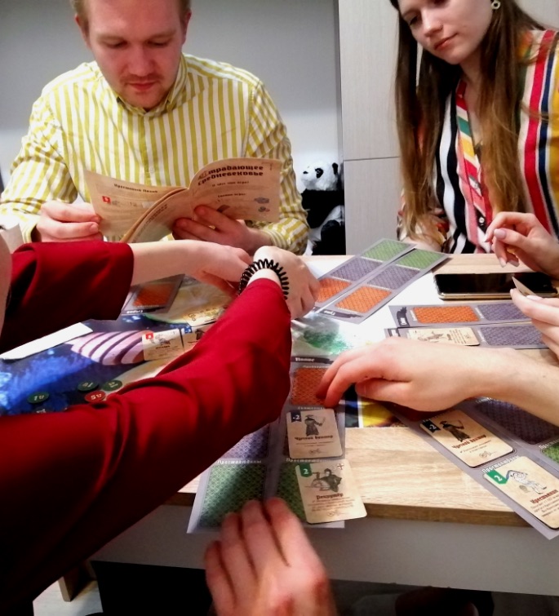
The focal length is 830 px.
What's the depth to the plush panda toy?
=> Approximately 2032 mm.
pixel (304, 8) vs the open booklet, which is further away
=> I'd go with pixel (304, 8).
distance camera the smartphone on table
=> Somewhere near 1035 mm.
